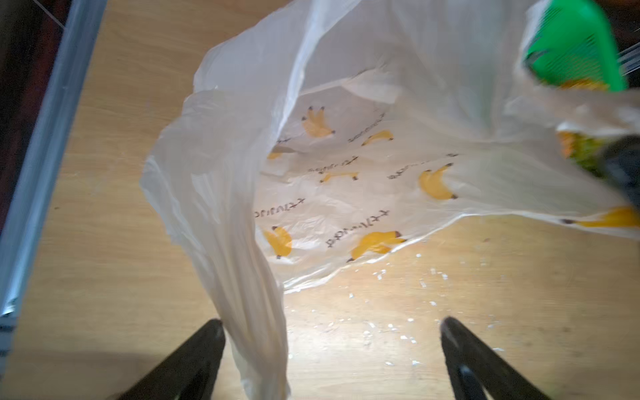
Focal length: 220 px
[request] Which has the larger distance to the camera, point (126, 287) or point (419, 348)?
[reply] point (419, 348)
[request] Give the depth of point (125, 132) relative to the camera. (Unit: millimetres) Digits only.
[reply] 349
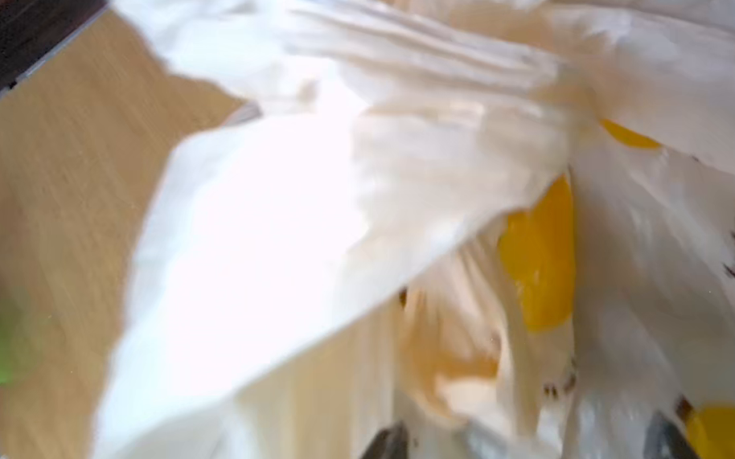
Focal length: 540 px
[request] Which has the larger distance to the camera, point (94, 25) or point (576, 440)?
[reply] point (94, 25)
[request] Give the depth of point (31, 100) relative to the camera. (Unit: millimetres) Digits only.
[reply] 558
